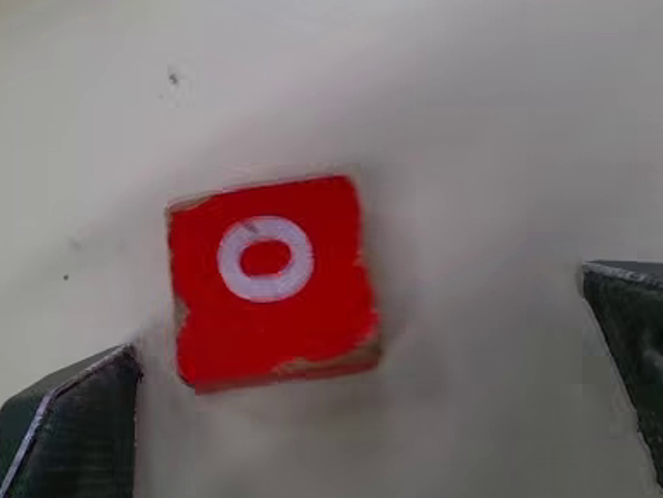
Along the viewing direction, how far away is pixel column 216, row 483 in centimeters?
In this image, the depth of pixel column 216, row 483 is roughly 10 centimetres.
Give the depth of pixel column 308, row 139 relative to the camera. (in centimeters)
The distance from the camera to pixel column 308, row 139 is 12 centimetres.
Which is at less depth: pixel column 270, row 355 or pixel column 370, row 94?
When pixel column 270, row 355 and pixel column 370, row 94 are compared by distance to the camera, the closer is pixel column 270, row 355.
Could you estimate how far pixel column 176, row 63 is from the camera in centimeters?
As far as I can tell, pixel column 176, row 63 is 12 centimetres from the camera.
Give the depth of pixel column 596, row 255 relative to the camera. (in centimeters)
The camera sees pixel column 596, row 255 at a depth of 11 centimetres.
